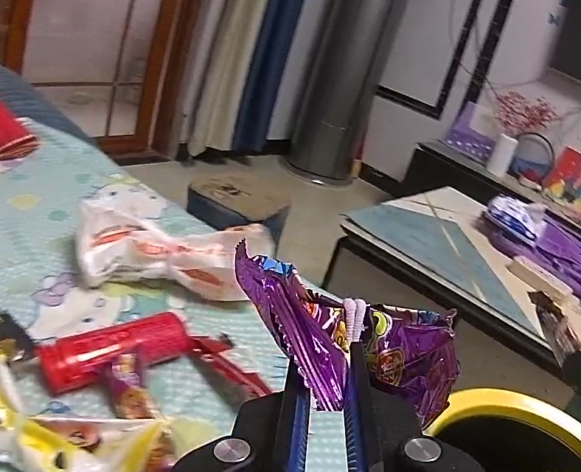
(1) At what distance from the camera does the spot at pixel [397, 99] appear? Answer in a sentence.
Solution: The spot at pixel [397, 99] sits about 2.51 m away.
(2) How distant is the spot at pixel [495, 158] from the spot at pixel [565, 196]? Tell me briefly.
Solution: Around 0.40 m.
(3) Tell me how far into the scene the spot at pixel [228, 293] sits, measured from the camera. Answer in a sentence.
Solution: The camera is 0.34 m from the spot at pixel [228, 293].
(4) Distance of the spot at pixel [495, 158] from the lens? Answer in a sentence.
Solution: Its depth is about 1.95 m.
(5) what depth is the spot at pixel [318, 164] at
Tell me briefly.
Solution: Estimated at 2.51 m.
